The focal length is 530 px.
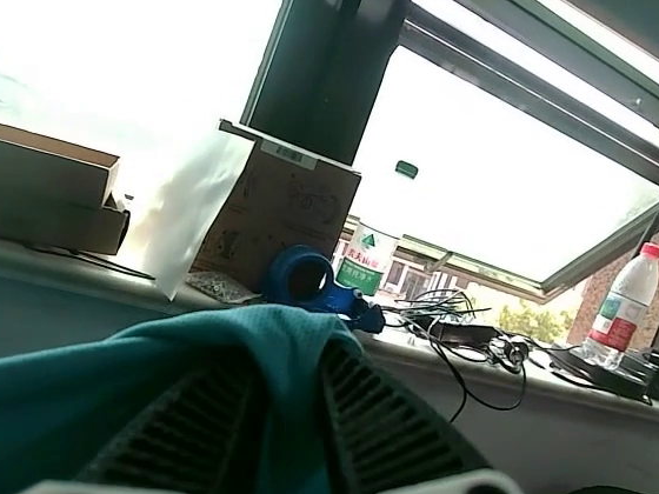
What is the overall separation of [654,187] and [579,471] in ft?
2.05

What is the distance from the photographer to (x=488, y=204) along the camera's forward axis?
3.583 ft

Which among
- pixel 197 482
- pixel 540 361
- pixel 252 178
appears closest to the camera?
pixel 197 482

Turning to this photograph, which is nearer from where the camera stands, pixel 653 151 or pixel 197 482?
pixel 197 482

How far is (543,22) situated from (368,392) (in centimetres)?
90.9

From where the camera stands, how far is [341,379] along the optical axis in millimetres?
111

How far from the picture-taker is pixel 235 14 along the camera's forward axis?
78.2 cm

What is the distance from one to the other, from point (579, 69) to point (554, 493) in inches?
26.90

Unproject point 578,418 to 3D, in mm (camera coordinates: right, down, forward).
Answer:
(377, 259, 823)

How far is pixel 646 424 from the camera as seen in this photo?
0.89 metres

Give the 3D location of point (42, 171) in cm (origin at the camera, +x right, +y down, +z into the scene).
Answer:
(-30.8, -8.2, 57.1)

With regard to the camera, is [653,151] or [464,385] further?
[653,151]

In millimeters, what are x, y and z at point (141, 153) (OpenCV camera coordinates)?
(-278, -139, 787)

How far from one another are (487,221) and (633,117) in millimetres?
320

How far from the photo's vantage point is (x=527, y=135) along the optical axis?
3.338 feet

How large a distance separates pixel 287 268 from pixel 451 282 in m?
0.57

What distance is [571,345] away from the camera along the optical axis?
0.95 metres

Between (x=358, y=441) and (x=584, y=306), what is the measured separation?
4.167ft

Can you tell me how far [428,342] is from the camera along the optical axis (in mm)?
742

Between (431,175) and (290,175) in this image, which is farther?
(431,175)

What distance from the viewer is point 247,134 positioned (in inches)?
25.84

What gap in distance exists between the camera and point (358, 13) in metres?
0.72

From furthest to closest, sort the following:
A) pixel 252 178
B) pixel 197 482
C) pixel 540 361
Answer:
pixel 540 361, pixel 252 178, pixel 197 482
